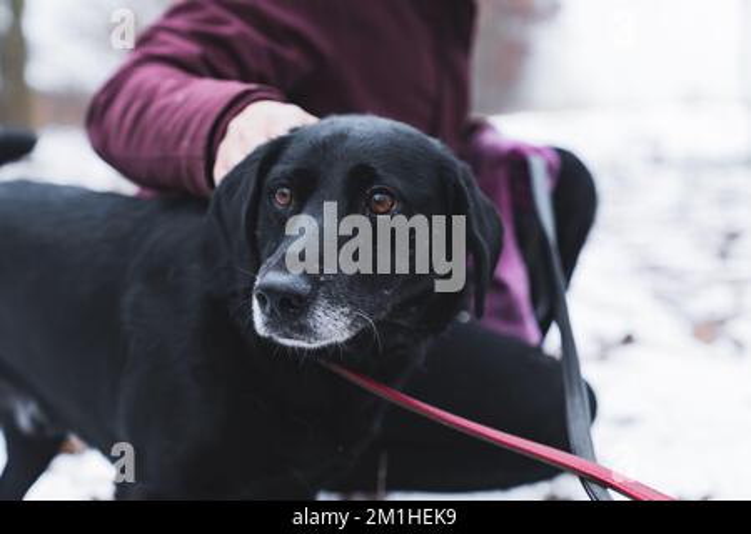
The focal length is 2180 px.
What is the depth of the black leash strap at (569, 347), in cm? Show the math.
Opposite edges: (527, 154), (597, 500)
Physical size ≈ 24.9 cm
Apparent size = √((597 - 527)² + (500 - 154)²) = 353 px
Distance = focal length · physical size / apparent size = 2180 · 24.9 / 353 = 153.8 cm
